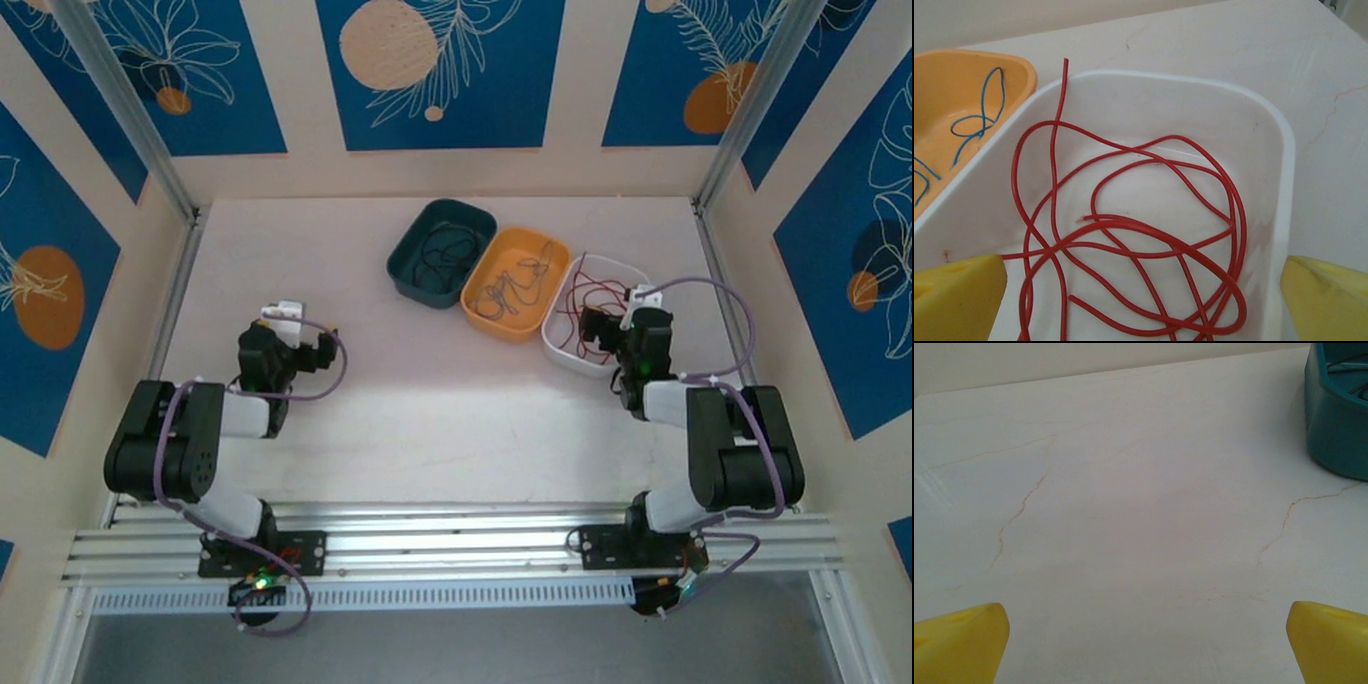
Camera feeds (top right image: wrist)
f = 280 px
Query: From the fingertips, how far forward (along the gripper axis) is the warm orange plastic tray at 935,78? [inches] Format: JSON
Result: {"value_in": 7.7}
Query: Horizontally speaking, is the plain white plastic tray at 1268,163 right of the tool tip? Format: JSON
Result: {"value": true}
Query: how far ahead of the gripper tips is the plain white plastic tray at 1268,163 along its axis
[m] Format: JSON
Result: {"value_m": 0.073}
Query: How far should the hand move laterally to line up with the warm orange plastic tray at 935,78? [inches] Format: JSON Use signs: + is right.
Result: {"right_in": -7.6}
